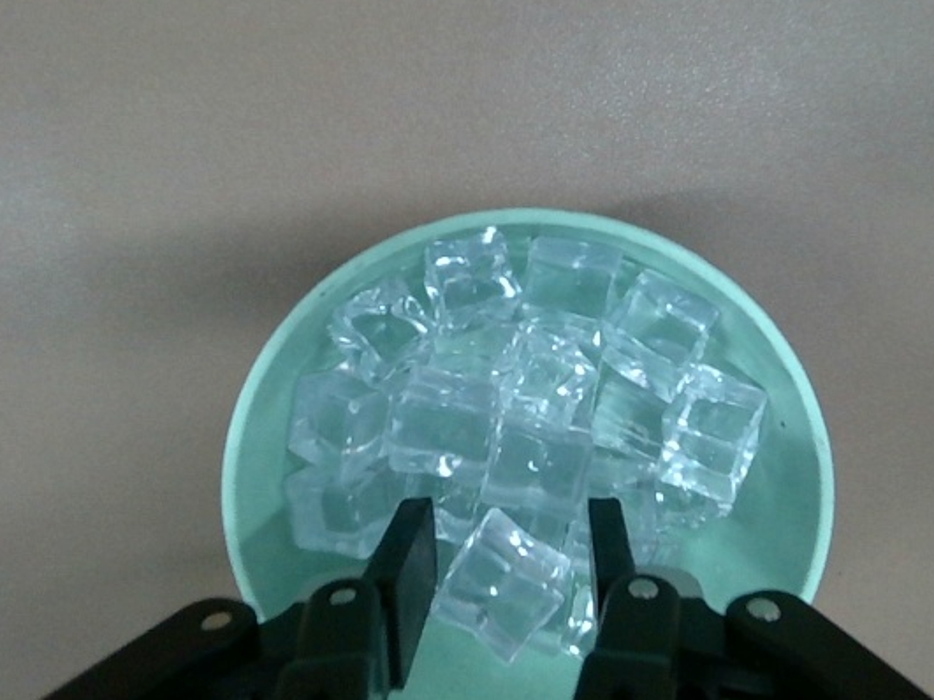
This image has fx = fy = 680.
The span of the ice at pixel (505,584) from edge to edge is 2.7 centimeters.
